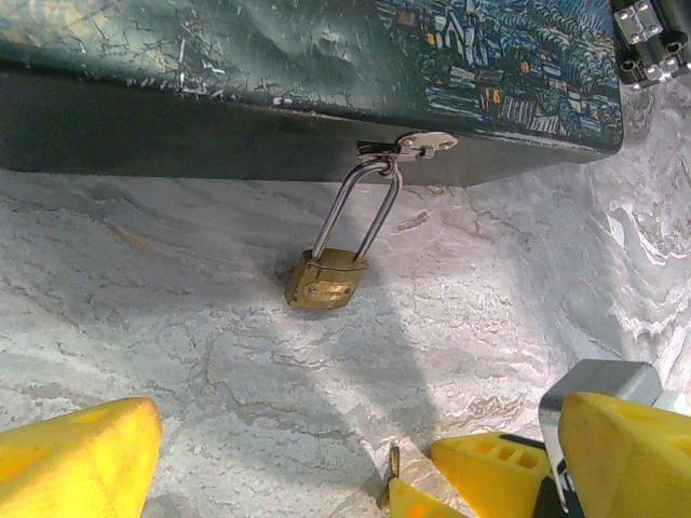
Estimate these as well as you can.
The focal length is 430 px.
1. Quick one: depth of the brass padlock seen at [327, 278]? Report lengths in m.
The camera is 0.176 m from the brass padlock seen at [327, 278].
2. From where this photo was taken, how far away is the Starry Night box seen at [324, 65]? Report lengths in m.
It's 0.105 m away.
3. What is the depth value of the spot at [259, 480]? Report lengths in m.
About 0.177 m.
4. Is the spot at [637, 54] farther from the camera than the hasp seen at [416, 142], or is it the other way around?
The spot at [637, 54], it's more distant.
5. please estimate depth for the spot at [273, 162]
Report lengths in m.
Roughly 0.158 m.
